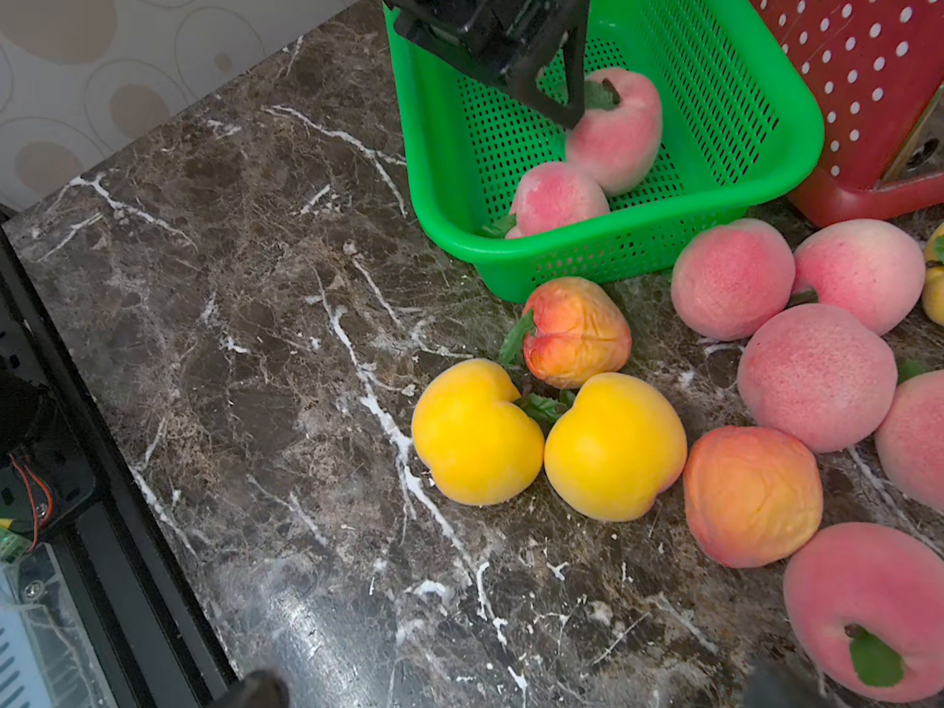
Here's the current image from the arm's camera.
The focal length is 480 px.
[request] Turned upside down by a half turn, would the image show the leaf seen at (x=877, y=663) in its left half?
[reply] Yes.
[request] Is the leaf inside a full-height crop that spans from the image's right edge to the gripper?
[reply] Yes.
